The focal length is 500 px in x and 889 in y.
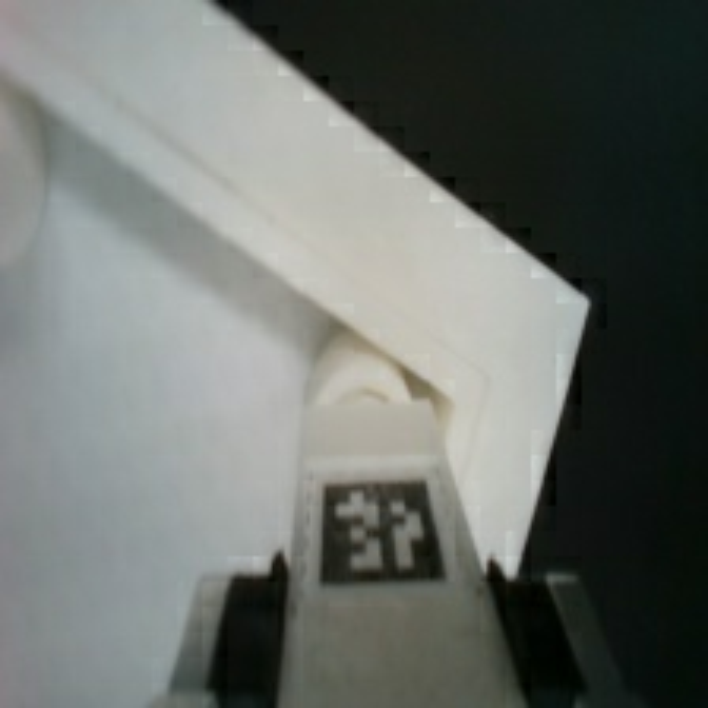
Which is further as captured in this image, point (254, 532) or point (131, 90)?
point (254, 532)

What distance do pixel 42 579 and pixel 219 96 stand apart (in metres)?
0.110

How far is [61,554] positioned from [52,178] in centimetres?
6.7

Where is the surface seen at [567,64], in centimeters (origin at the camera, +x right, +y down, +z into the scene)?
(6.3, -4.8, 15.1)

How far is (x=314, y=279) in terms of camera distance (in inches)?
5.07

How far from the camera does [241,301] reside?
0.505 feet

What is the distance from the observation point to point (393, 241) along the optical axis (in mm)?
129

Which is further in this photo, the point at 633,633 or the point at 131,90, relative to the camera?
the point at 633,633

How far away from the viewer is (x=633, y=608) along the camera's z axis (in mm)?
175

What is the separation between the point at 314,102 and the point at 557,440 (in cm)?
10.2

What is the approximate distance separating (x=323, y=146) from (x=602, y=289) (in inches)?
3.74

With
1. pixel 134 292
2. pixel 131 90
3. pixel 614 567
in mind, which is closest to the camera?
pixel 131 90

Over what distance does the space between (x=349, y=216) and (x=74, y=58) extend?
0.069m

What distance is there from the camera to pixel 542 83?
0.496 feet

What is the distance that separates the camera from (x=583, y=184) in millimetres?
156

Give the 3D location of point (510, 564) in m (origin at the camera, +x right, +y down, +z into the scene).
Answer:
(0.043, 0.034, 0.141)

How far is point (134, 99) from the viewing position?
12.0 cm

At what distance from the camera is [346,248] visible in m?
0.128

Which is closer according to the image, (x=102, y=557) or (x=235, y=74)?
(x=235, y=74)

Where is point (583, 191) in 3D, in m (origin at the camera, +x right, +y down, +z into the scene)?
(0.070, -0.028, 0.156)

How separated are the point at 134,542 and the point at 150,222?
0.059 meters

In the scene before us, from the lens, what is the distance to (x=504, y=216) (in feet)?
0.510

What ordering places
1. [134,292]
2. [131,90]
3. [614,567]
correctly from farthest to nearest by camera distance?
1. [614,567]
2. [134,292]
3. [131,90]
